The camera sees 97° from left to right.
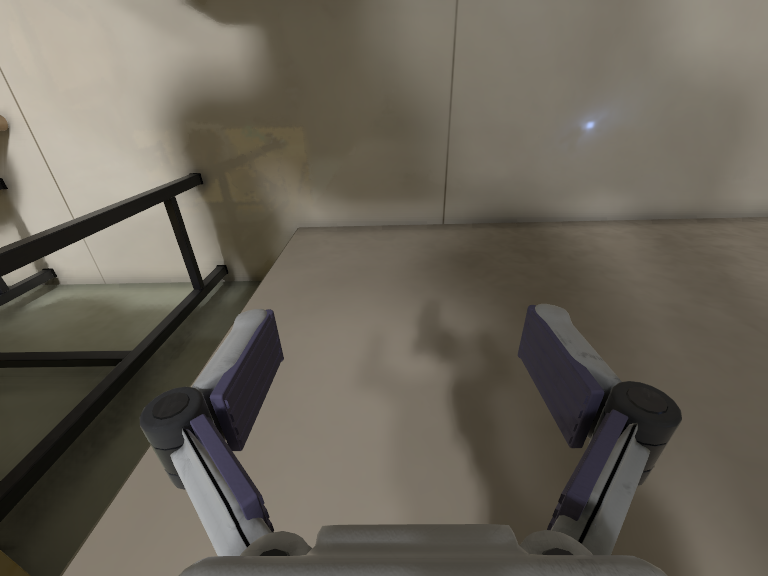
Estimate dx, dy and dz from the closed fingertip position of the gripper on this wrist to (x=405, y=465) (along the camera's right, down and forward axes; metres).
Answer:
(0.010, 0.116, 0.119)

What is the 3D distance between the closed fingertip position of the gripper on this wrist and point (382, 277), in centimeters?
38.8

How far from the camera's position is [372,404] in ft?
1.003

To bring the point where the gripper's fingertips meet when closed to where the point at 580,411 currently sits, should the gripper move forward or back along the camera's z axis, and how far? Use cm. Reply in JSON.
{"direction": "back", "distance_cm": 4.1}

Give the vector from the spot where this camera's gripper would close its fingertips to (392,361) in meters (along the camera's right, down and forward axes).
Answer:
(0.003, 0.060, 0.220)

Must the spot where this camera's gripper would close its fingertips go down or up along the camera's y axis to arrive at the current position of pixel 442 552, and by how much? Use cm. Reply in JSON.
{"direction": "down", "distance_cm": 2.2}

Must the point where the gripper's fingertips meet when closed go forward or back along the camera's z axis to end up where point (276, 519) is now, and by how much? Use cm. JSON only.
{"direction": "forward", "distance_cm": 8.8}

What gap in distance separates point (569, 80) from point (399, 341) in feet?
1.881

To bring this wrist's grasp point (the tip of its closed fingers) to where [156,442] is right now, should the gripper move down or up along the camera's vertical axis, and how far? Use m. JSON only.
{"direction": "down", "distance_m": 0.021}

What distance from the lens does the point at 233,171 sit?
681 millimetres

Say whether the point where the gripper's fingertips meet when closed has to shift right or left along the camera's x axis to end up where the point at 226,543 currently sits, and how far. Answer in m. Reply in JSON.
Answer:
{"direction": "left", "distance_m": 0.038}

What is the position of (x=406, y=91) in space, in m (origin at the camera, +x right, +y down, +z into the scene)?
(0.041, -0.355, 0.610)

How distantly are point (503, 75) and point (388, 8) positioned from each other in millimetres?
224

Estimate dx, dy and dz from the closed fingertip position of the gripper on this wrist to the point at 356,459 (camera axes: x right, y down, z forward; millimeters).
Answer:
(-27, 114, 124)

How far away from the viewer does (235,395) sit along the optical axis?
0.321 ft

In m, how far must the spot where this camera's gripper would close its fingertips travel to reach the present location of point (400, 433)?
0.176

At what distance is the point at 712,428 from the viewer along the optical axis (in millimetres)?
275

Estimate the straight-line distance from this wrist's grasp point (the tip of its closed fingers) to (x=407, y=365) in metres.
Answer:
0.223

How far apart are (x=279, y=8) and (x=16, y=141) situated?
0.579 m

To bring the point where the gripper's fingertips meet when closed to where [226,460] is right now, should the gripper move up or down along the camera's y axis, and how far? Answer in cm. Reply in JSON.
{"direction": "down", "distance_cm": 2.1}
